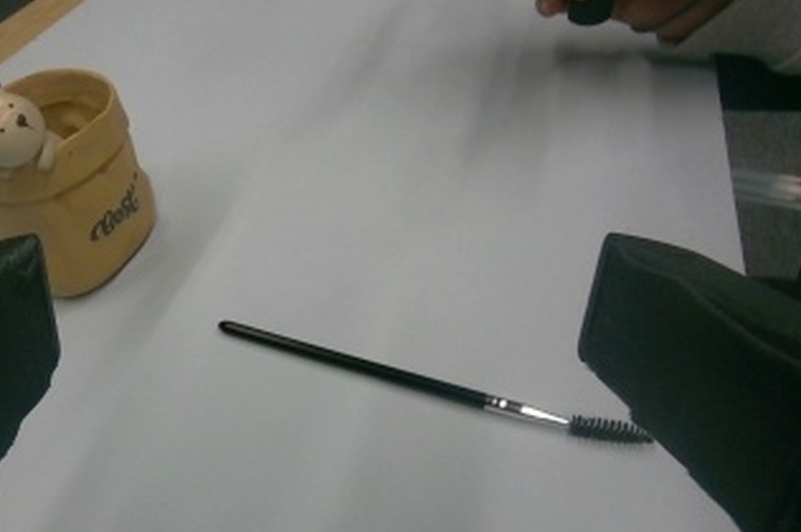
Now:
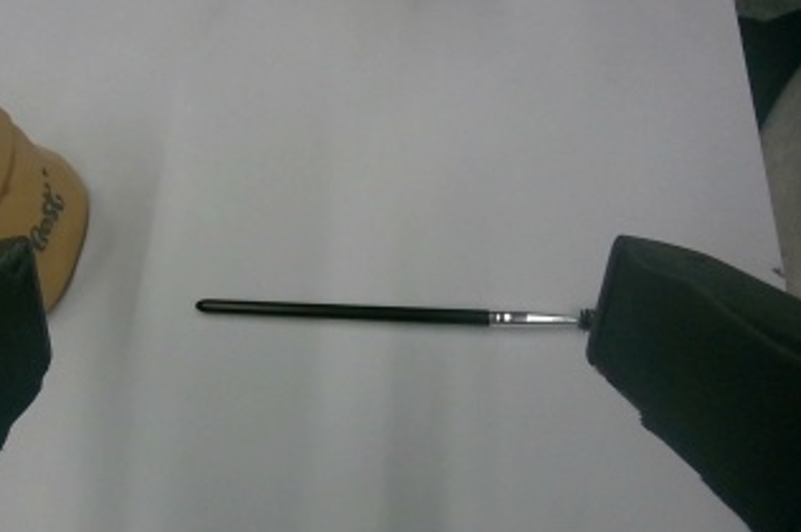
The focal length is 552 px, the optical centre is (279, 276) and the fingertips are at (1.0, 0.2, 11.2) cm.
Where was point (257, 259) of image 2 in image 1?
[286, 302]
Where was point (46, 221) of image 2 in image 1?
[120, 213]
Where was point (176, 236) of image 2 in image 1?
[220, 267]
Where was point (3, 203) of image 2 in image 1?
[96, 178]
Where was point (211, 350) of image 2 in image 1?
[220, 367]
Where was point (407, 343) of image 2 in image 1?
[407, 406]
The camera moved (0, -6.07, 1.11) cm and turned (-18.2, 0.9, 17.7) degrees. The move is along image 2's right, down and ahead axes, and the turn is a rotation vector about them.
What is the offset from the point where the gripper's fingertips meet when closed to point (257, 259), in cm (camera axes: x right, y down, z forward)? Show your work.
Match in image 1: (286, 302)
Lens distortion: small
Without the rotation = (286, 302) rotated by (18.2, -0.9, -17.7) degrees = (258, 124)
Shift in y = 124 - 259 = -135 px
Pixels from centre = 124 - 276 = -152 px
Depth = (focal length × move down - pixels from centre × move ahead) / shift = (552 × (-6.07) - (-152) × 1.11) / (-135) = (-3350.64 - (-168.72)) / (-135) = -3181.92 / (-135) = 23.6 cm
Right of the camera = (x - centre x) × depth / focal length = (257 - 279) × 23.6 / 552 = -0.9 cm
Down from the camera = (y - centre y) × depth / focal length = (259 - 276) × 23.6 / 552 = -0.7 cm
From the fingertips = (right, down, depth) - fingertips = (-0.9, -0.7, 23.6) - (1.0, 0.2, 11.2) = (-1.9, -0.9, 12.4) cm
If I closed now, would that point be between the fingertips? no
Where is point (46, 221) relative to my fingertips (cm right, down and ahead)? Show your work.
Match in image 1: (120, 213)
Lens distortion: small
Without the rotation = (120, 213) rotated by (18.2, -0.9, -17.7) degrees = (57, 84)
Shift in y = 84 - 221 = -137 px
Pixels from centre = 84 - 276 = -192 px
Depth = (focal length × move down - pixels from centre × move ahead) / shift = (552 × (-6.07) - (-192) × 1.11) / (-137) = (-3350.64 - (-213.12)) / (-137) = -3137.52 / (-137) = 22.9 cm
Right of the camera = (x - centre x) × depth / focal length = (46 - 279) × 22.9 / 552 = -9.7 cm
Down from the camera = (y - centre y) × depth / focal length = (221 - 276) × 22.9 / 552 = -2.3 cm
From the fingertips = (right, down, depth) - fingertips = (-9.7, -2.3, 22.9) - (1.0, 0.2, 11.2) = (-10.7, -2.5, 11.7) cm
If I closed now, would that point be between the fingertips? no
